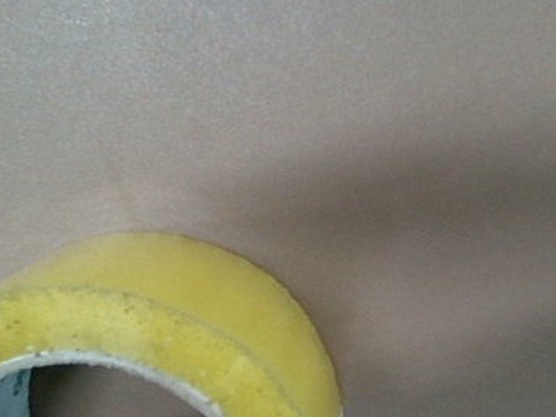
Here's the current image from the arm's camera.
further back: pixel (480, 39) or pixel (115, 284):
pixel (480, 39)
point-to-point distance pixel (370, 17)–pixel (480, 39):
3 centimeters
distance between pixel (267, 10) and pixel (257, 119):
3 centimeters
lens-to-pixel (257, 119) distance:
17 centimeters
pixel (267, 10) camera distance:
17 centimeters
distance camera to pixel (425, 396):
18 centimeters
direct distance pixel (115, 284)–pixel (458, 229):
9 centimeters
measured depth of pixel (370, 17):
17 centimeters
